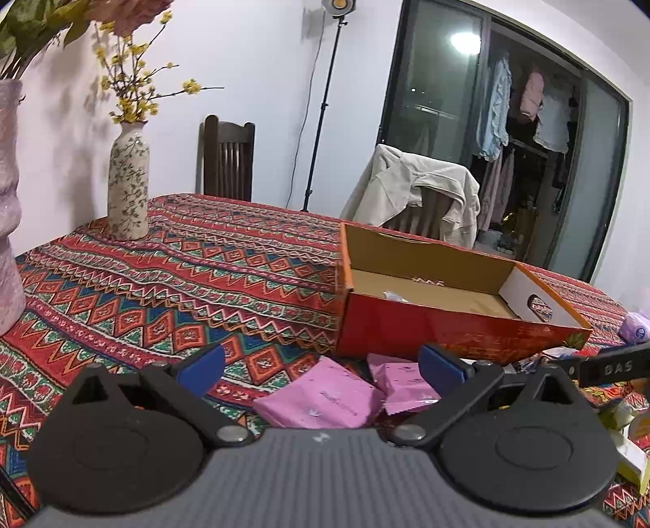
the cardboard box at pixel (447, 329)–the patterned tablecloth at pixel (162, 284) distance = 0.308m
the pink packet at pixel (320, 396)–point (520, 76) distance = 3.199m
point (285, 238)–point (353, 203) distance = 0.792m
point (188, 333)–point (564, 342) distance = 0.404m
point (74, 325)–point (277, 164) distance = 1.453m
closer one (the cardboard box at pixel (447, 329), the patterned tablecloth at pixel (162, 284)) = the cardboard box
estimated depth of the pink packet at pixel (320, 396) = 0.198m
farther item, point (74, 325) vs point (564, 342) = point (564, 342)
